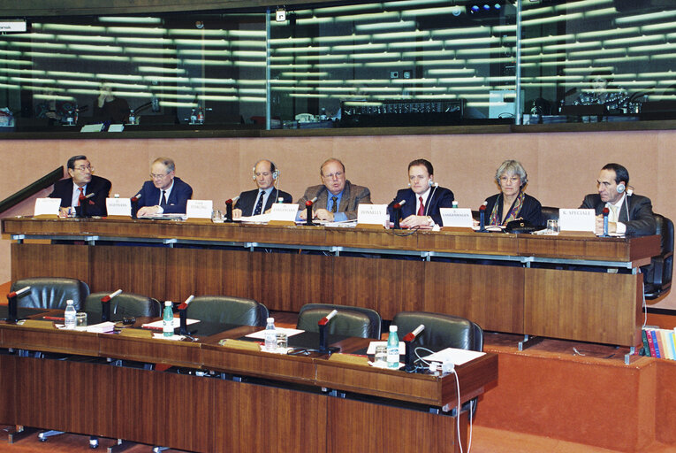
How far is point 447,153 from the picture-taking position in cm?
644

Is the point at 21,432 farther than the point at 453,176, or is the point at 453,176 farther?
the point at 453,176

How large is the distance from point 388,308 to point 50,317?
6.01ft

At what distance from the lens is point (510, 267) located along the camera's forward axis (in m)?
3.85

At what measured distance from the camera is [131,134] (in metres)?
7.60

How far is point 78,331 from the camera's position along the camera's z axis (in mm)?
3279

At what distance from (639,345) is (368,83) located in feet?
13.1

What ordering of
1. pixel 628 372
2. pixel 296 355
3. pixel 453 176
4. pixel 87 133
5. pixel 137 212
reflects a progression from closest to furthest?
pixel 296 355 < pixel 628 372 < pixel 137 212 < pixel 453 176 < pixel 87 133

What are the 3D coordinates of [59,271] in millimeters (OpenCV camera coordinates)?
(-1991, 319, 5223)

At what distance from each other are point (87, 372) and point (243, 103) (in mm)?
4401

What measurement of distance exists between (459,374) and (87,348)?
1.70 metres

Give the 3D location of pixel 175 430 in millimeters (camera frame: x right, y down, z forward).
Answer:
(-708, 886, 3178)

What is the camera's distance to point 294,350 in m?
2.89

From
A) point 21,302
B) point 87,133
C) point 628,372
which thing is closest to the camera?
point 628,372

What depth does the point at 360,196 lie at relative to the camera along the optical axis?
5.20 meters

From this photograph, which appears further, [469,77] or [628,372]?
[469,77]

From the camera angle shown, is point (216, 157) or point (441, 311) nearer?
point (441, 311)

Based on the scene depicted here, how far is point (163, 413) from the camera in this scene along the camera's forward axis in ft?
10.5

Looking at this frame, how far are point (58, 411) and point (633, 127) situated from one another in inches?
177

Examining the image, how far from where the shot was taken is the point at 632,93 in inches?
226

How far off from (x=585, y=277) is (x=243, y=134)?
440 cm

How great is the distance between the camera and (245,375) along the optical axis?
120 inches

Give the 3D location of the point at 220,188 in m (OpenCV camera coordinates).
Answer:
(-1.19, -0.38, 7.42)
